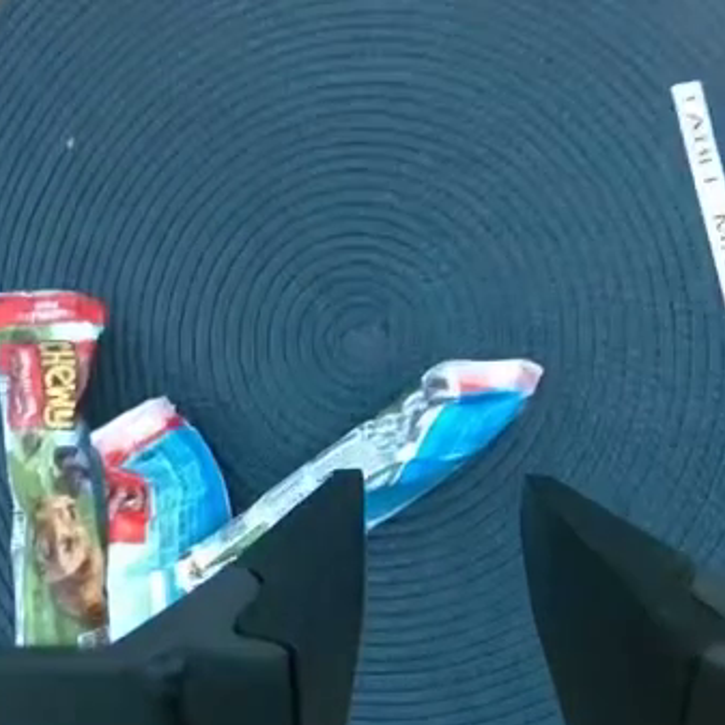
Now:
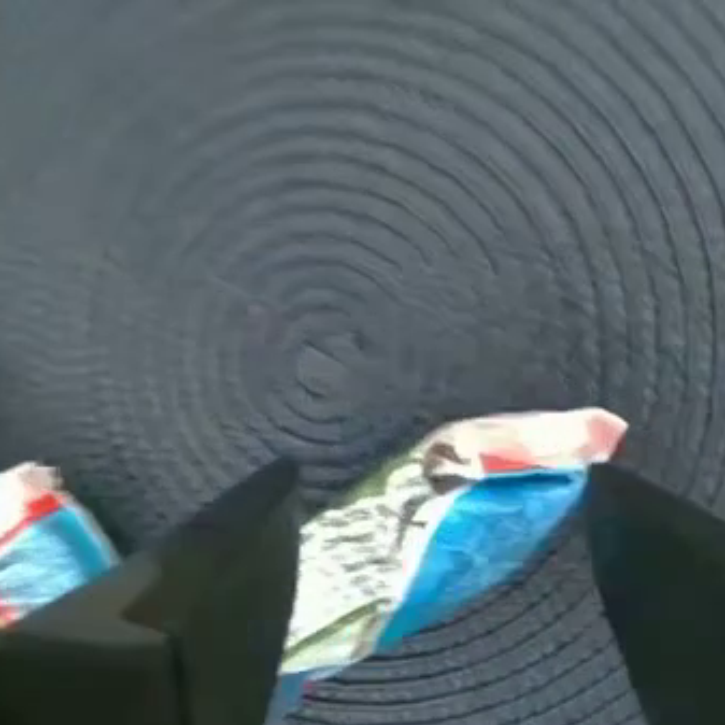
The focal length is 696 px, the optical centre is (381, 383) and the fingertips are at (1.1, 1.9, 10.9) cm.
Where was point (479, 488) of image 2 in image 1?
[456, 403]
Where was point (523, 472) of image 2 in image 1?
[483, 391]
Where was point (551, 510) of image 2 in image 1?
[501, 414]
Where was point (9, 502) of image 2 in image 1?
[152, 418]
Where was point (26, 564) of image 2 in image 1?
[160, 458]
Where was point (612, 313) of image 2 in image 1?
[534, 314]
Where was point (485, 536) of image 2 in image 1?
[461, 429]
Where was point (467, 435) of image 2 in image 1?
[450, 369]
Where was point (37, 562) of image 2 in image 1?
[167, 457]
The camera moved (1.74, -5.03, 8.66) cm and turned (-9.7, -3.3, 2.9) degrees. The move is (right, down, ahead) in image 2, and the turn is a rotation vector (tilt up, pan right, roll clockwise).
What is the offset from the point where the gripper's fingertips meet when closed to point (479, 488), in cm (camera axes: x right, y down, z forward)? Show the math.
Same point in image 1: (456, 403)
Lens distortion: small
With the camera's turn undone = (456, 403) rotated by (9.7, 3.3, -2.9) degrees = (496, 279)
Parallax in y = 279 − 488 = -209 px
Pixels from centre = 279 − 383 = -104 px
Depth = (focal length × move down − pixels from centre × move ahead) / parallax = (696 × (-5.03) − (-104) × 8.66) / (-209) = (-3500.88 − (-900.64)) / (-209) = -2600.24 / (-209) = 12.4 cm
Right of the camera = (x − centre x) × depth / focal length = (479 − 381) × 12.4 / 696 = 1.7 cm
Down from the camera = (y − centre y) × depth / focal length = (488 − 383) × 12.4 / 696 = 1.9 cm
Offset = (right, down, depth) − fingertips = (1.7, 1.9, 12.4) − (1.1, 1.9, 10.9) = (0.6, 0.0, 1.5) cm
Between the fingers? maybe
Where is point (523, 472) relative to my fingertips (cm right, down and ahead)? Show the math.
Same point in image 1: (483, 391)
Lens distortion: small
With the camera's turn undone = (483, 391) rotated by (9.7, 3.3, -2.9) degrees = (523, 265)
Parallax in y = 265 − 472 = -207 px
Pixels from centre = 265 − 383 = -118 px
Depth = (focal length × move down − pixels from centre × move ahead) / parallax = (696 × (-5.03) − (-118) × 8.66) / (-207) = (-3500.88 − (-1021.88)) / (-207) = -2479 / (-207) = 12.0 cm
Right of the camera = (x − centre x) × depth / focal length = (523 − 381) × 12.0 / 696 = 2.4 cm
Down from the camera = (y − centre y) × depth / focal length = (472 − 383) × 12.0 / 696 = 1.5 cm
Offset = (right, down, depth) − fingertips = (2.4, 1.5, 12.0) − (1.1, 1.9, 10.9) = (1.3, -0.4, 1.1) cm
Between the fingers? maybe
